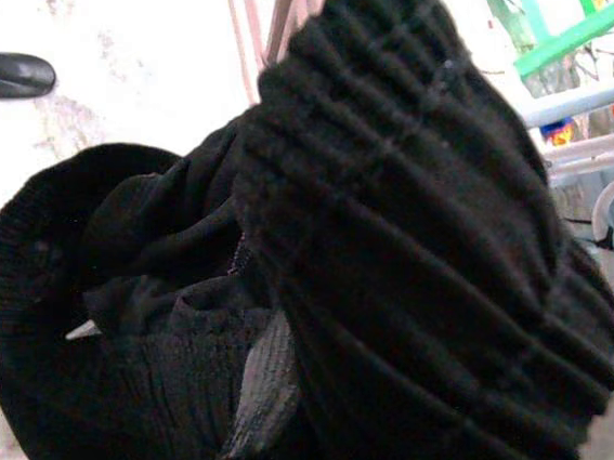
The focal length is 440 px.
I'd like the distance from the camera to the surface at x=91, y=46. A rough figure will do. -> 728 mm
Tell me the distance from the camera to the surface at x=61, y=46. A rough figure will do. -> 706 mm
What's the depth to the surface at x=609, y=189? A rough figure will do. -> 679 mm
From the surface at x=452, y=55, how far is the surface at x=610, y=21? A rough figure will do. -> 1314 mm
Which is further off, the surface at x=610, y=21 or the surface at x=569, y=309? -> the surface at x=610, y=21
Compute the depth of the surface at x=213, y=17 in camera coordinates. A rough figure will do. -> 829 mm
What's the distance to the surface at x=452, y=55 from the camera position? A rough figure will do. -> 60 mm
